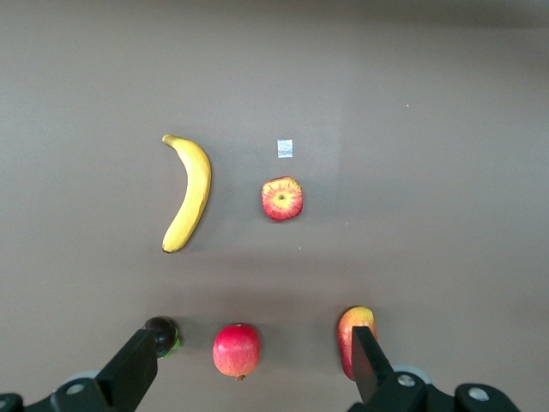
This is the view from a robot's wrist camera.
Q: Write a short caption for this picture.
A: Assorted fruit on grey below an open gripper
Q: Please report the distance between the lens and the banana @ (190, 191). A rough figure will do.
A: 52 centimeters
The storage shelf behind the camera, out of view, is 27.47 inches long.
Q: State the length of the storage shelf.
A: The storage shelf is 27.47 inches long.
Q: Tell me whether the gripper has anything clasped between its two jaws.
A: No, the jaws are spread wide apart and nothing appears to be clasped between them.
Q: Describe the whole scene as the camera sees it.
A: Several pieces of fruit, or models of fruit, are spread out on a plain grey surface, including a yellow banana and several reddish ones. A small pale square lies near the middle, and two black gripper jaws reach in from the bottom corners.
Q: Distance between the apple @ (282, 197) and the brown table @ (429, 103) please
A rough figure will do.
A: 30 centimeters
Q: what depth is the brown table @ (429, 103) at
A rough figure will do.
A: 55 centimeters
